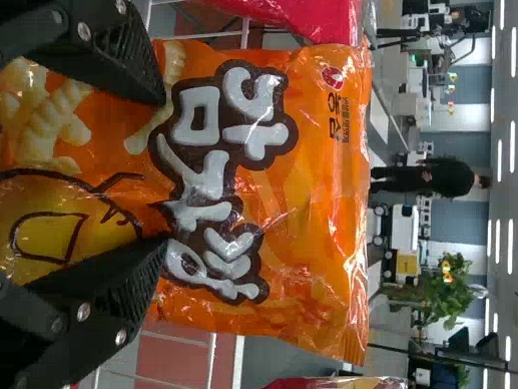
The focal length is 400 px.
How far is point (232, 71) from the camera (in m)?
0.168
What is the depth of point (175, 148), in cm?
16.1
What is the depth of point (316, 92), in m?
0.172
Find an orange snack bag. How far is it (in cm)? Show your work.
Pixel: (247, 168)
Endpoints: (173, 321), (176, 41)
Size in the image = √((176 − 173)² + (321 − 41)²) = 280 px
True size ≈ 12.4 cm
Depth = focal length × true size / size in the image = 400 × 12.4 / 280 = 17.7 cm
